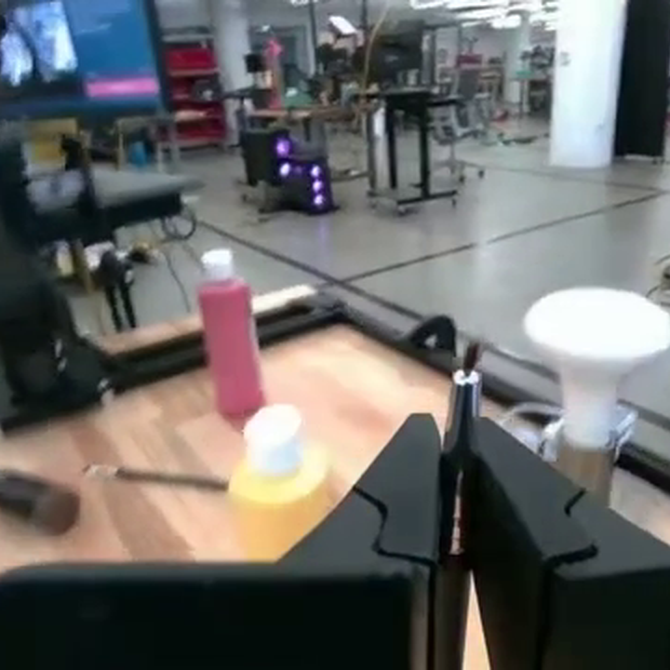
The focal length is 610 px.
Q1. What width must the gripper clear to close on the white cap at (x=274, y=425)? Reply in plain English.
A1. Just about 2.6 cm.

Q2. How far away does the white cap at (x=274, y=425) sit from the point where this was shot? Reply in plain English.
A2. About 29.4 cm.

